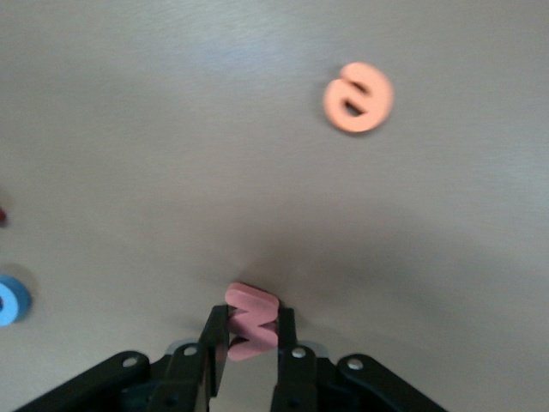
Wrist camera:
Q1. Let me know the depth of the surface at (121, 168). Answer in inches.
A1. 6.0

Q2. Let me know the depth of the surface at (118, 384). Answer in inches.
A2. 3.9

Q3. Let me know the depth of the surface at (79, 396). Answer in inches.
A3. 3.7

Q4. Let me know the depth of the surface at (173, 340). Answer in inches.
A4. 6.7

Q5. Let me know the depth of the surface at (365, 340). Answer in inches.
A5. 6.4

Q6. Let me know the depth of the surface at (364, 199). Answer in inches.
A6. 5.9

